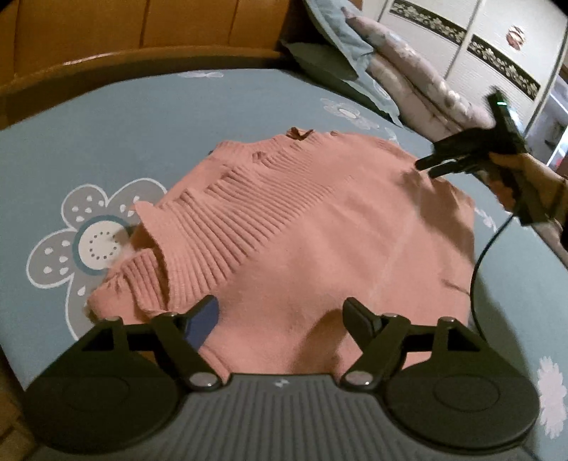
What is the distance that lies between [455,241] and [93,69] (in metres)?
0.599

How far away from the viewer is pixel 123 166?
0.228 metres

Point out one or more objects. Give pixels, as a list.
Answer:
- black cable (472, 282)

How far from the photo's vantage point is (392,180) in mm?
322

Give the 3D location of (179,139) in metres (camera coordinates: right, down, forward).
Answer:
(-0.122, -0.122, 0.286)

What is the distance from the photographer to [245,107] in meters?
0.404

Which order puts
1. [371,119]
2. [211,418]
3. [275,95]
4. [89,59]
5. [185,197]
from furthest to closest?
[371,119] → [275,95] → [89,59] → [185,197] → [211,418]

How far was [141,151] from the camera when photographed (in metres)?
0.251

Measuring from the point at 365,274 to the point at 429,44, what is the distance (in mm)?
2364

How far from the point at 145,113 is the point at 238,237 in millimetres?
271

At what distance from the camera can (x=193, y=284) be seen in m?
0.153

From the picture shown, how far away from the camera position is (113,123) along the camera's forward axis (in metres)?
0.273

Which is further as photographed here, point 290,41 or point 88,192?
point 290,41

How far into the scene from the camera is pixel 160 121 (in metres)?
0.303

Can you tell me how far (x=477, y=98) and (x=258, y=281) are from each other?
2.399 meters

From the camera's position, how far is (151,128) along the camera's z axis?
0.287 m

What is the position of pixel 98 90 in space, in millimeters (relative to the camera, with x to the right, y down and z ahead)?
(-318, -264, 327)

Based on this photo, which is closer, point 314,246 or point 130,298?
point 130,298
